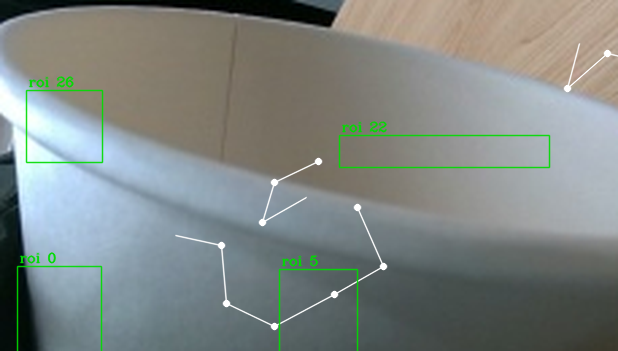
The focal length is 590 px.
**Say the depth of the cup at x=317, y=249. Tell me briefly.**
The cup at x=317, y=249 sits 4.3 centimeters from the camera.

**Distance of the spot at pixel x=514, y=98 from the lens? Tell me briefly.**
The depth of the spot at pixel x=514, y=98 is 11.1 centimeters.

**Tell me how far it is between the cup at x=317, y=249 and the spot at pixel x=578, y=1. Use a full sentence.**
The cup at x=317, y=249 and the spot at pixel x=578, y=1 are 23.4 centimeters apart.

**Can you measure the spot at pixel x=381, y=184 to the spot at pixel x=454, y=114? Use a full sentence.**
The estimated distance from the spot at pixel x=454, y=114 to the spot at pixel x=381, y=184 is 2.2 centimeters.

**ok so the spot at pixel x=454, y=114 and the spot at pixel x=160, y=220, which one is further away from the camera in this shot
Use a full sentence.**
As for the spot at pixel x=454, y=114 and the spot at pixel x=160, y=220, the farther away is the spot at pixel x=454, y=114.

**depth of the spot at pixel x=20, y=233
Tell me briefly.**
The depth of the spot at pixel x=20, y=233 is 7.1 centimeters.

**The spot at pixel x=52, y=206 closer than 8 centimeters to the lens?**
Yes.

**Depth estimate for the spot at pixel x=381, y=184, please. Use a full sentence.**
Along the camera's viewing axis, the spot at pixel x=381, y=184 is 12.9 centimeters out.

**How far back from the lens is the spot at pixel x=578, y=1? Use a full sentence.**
The estimated depth of the spot at pixel x=578, y=1 from the camera is 23.6 centimeters.

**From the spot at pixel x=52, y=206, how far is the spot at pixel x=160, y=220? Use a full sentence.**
Between the spot at pixel x=52, y=206 and the spot at pixel x=160, y=220, the distance is 1.5 centimeters.

